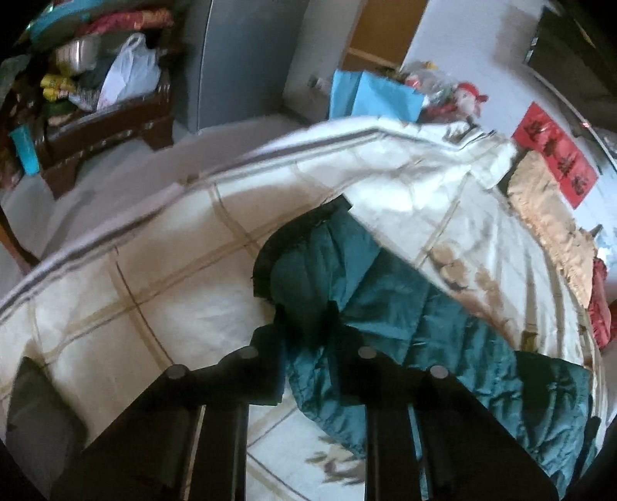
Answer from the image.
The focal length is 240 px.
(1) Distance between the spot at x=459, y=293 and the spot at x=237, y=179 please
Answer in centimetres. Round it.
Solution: 23
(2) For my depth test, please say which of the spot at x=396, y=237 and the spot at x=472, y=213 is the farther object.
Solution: spot at x=472, y=213
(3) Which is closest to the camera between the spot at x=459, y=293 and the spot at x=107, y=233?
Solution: spot at x=107, y=233
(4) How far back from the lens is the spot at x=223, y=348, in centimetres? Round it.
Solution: 12
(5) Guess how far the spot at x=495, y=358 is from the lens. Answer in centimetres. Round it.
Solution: 14
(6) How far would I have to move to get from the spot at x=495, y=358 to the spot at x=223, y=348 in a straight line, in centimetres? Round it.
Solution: 21
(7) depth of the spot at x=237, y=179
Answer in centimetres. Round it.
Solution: 19
